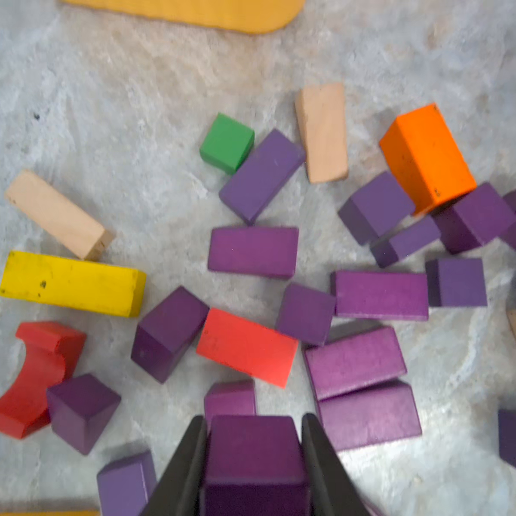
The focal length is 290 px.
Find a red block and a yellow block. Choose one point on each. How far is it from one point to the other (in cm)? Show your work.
Red block: pixel (17, 414), depth ~ 16.8 cm
Yellow block: pixel (51, 280), depth ~ 18.9 cm
Difference in the image plane ~ 7.2 cm
Depth difference = 18.9 - 16.8 = 2.1 cm
Total distance = sqrt(difference in the image plane**2 + depth difference**2) = sqrt(7.2**2 + 2.1**2) = 7.5 cm
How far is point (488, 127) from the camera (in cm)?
21.5
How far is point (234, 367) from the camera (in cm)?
18.0
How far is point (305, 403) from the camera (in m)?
0.190
